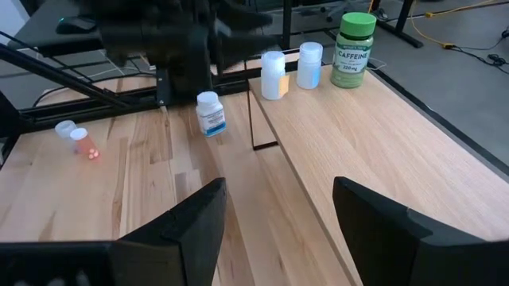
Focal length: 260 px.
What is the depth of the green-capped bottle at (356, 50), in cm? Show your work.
Real span ≈ 4.6 cm
Endpoints: (335, 47), (369, 52)
Span in pixels = √((369 - 335)² + (52 - 47)²) = 34 px
Depth = focal length · real span / span in pixels = 260 · 4.6 / 34 = 35.2 cm
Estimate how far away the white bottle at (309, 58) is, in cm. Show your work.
Real span ≈ 6.5 cm
Endpoints: (307, 88), (311, 42)
Span in pixels = √((311 - 307)² + (88 - 42)²) = 46 px
Depth = focal length · real span / span in pixels = 260 · 6.5 / 46 = 36.7 cm
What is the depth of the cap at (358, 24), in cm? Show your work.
Real span ≈ 4.2 cm
Endpoints: (340, 24), (374, 24)
Span in pixels = 374 - 340 = 34 px
Depth = focal length · real span / span in pixels = 260 · 4.2 / 34 = 32.1 cm
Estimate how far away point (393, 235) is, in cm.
6.6
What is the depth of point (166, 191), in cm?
43.3
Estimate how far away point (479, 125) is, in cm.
184.4
